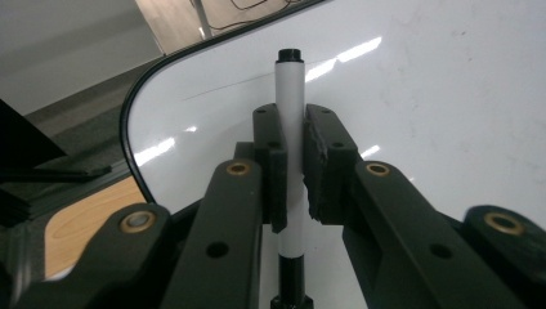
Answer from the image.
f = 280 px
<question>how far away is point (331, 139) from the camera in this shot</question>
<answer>0.086 m</answer>
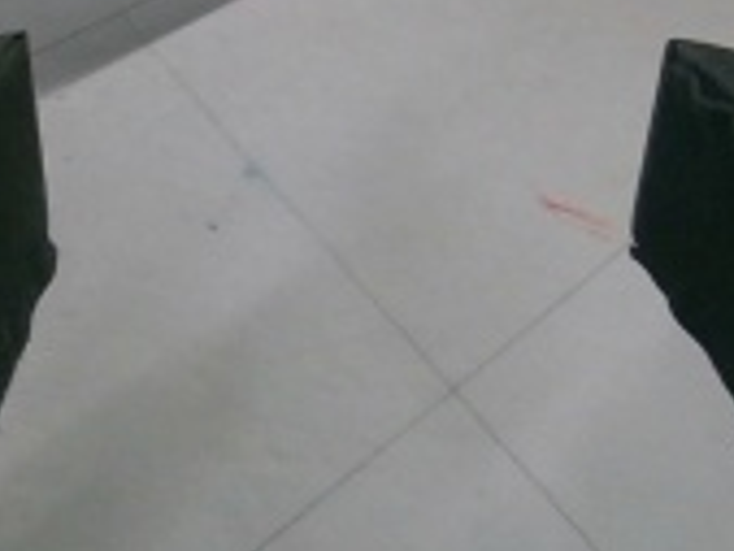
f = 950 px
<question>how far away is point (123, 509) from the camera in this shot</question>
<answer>0.130 m</answer>
